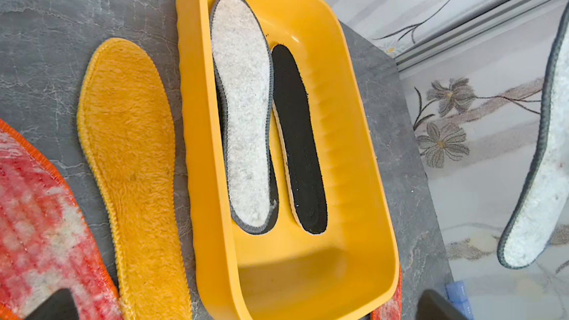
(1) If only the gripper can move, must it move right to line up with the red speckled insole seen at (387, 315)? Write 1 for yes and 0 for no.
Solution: 1
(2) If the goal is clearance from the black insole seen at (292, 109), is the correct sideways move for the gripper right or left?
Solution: left
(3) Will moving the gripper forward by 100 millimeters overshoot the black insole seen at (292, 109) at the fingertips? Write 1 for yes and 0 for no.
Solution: 0
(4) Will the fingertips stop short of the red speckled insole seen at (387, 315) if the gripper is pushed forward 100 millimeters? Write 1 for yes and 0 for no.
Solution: 1
